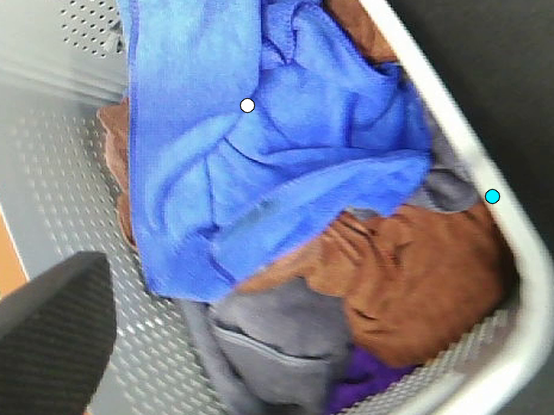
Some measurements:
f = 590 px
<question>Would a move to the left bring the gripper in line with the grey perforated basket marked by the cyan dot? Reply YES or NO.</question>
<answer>NO.</answer>
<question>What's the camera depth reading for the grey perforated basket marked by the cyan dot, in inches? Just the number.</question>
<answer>10.4</answer>
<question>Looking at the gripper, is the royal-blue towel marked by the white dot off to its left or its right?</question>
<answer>left</answer>
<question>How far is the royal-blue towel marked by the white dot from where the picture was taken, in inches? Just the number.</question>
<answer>16.5</answer>
